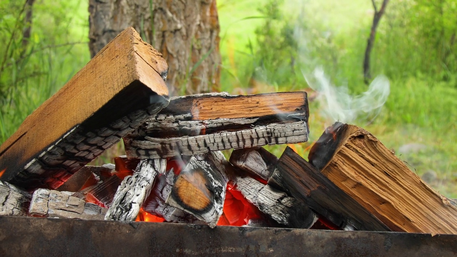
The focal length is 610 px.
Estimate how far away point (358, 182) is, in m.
0.890
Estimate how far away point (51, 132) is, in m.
0.906
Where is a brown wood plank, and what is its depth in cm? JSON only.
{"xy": [321, 194], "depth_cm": 89.5}
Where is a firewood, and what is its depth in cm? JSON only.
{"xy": [221, 125], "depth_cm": 91.6}
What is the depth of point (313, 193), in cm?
89.4
